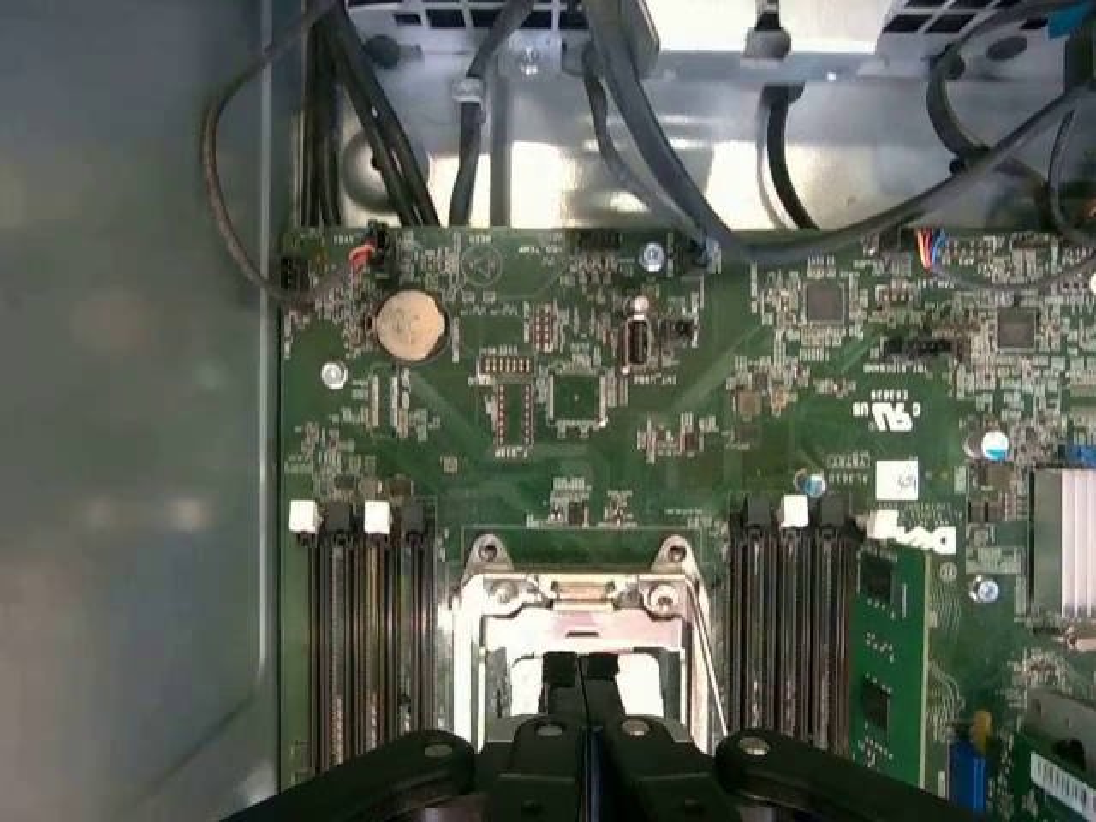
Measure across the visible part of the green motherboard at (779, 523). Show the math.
Physical size ≈ 22.5 cm
Edge pixels: (282, 517), (1082, 527)
Size in the image = √((1082 - 282)² + (527 - 517)²) = 800 px
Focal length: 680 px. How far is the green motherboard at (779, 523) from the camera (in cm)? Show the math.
Depth = focal length · physical size / size in the image = 680 · 22.5 / 800 = 19.1 cm
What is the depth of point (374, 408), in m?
0.202
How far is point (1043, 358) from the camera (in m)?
0.202
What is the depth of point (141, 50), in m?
0.137
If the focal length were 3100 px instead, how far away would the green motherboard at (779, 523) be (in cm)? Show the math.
Depth = focal length · physical size / size in the image = 3100 · 22.5 / 800 = 87.2 cm
